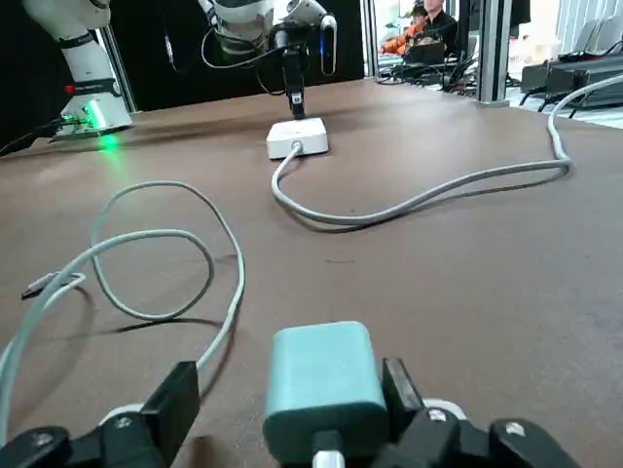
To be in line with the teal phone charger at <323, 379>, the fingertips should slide 0.5 inches right.
